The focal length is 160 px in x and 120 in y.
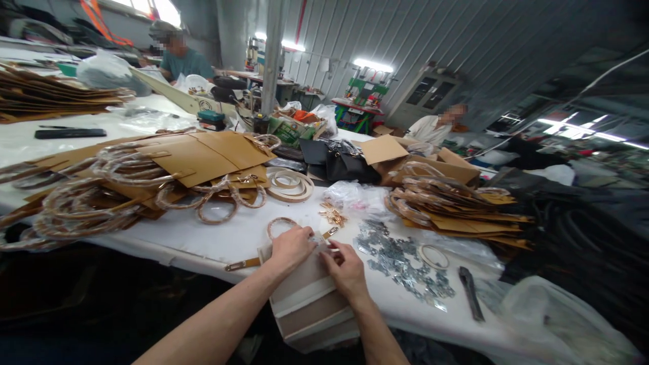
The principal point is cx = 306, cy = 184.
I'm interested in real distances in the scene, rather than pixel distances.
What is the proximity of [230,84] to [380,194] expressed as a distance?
40.80 inches

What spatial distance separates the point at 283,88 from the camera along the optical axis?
385.8 cm

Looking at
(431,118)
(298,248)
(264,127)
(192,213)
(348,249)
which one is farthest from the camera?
(431,118)

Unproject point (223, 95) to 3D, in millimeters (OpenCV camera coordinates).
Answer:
(-451, -639, 865)

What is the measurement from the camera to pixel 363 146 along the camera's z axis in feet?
2.71

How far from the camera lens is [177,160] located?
411 millimetres

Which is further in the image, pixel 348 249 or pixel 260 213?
pixel 260 213

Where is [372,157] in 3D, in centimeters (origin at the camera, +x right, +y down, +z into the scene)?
(28.6, -14.7, 68.1)

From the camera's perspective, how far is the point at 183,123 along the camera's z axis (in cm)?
87.3

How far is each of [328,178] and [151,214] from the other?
22.68 inches

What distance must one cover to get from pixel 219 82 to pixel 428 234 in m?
1.30

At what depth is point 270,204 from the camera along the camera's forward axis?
0.54 meters

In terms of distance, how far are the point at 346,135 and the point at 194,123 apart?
1.17 meters

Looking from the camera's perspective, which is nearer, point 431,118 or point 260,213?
point 260,213

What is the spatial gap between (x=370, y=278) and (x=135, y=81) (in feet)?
6.14

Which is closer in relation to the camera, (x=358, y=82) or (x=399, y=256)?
(x=399, y=256)

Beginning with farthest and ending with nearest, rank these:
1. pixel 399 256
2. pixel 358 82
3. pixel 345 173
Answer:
pixel 358 82
pixel 345 173
pixel 399 256

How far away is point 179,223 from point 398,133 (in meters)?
3.85

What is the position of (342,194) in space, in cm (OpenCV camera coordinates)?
(13.3, 5.1, 59.0)

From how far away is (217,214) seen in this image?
0.44 m

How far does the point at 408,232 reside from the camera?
1.900 feet

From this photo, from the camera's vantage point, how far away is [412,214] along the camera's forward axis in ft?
1.61

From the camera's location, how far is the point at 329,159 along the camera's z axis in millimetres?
703
